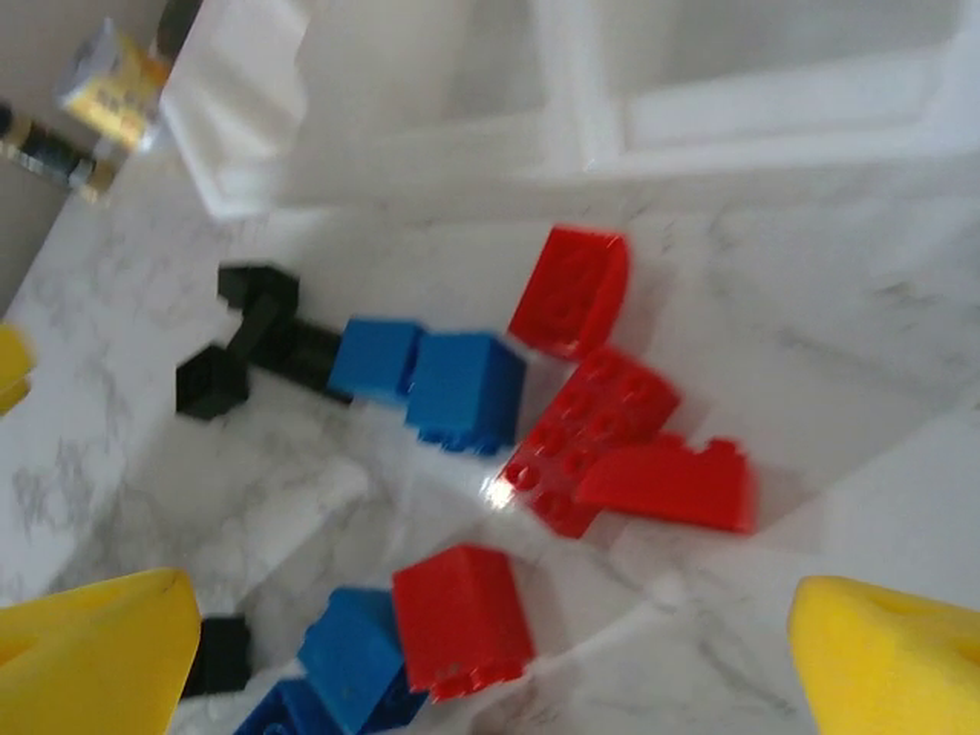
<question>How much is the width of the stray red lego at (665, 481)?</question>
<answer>25 millimetres</answer>
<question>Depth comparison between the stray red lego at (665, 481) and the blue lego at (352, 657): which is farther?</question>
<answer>The blue lego</answer>
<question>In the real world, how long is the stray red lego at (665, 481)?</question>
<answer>46 millimetres</answer>
